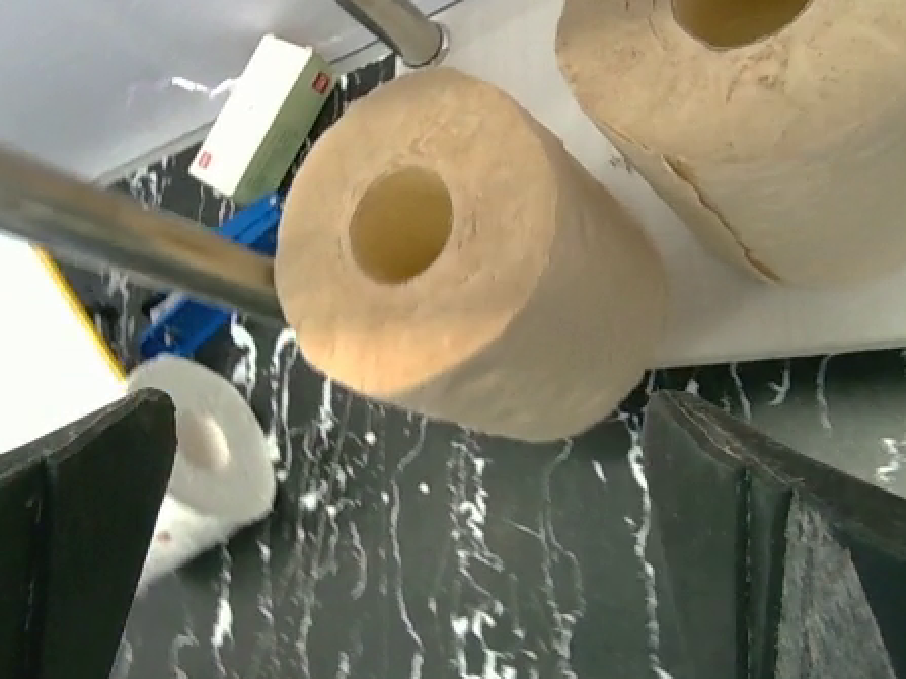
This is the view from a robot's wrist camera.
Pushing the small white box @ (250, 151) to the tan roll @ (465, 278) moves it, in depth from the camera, closer
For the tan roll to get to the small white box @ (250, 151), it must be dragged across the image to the left.
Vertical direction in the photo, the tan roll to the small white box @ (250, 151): up.
